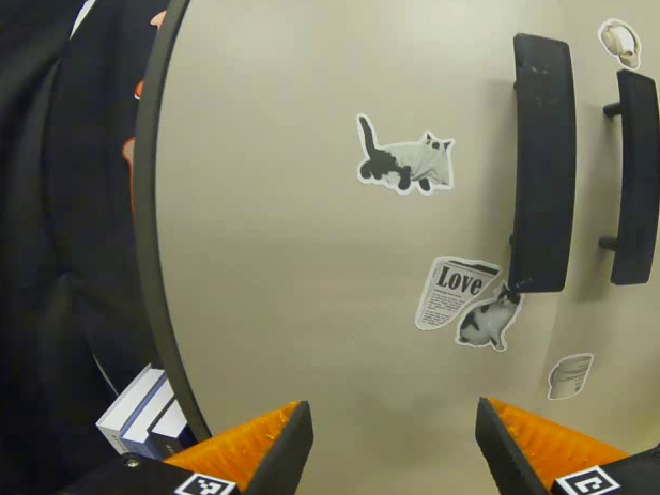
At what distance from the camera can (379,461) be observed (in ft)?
0.765

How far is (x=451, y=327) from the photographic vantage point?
192 mm

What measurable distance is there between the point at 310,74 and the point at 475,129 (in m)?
0.097

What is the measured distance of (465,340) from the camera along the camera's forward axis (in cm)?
19.4

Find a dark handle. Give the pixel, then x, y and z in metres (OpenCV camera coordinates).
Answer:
[543, 163], at (0.097, -0.045, 0.131)

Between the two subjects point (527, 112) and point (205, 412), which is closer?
point (527, 112)

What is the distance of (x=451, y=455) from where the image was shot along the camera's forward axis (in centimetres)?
22.6

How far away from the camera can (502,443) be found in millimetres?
91

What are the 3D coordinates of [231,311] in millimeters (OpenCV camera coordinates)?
(-63, 45, 206)

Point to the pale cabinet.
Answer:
(311, 228)

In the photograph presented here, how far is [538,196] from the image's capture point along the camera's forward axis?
0.136 m

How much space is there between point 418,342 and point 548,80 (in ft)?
0.597

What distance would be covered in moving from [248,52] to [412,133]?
0.111m

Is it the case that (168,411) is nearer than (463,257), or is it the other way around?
(463,257)

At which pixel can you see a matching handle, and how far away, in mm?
(637,176), 128 mm

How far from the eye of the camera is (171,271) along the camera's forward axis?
202mm

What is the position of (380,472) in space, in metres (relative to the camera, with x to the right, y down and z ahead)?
(0.032, 0.224, 0.238)

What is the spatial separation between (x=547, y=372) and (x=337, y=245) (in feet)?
0.602

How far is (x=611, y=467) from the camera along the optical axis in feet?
0.160

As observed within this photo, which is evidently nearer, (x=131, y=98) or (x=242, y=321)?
(x=242, y=321)
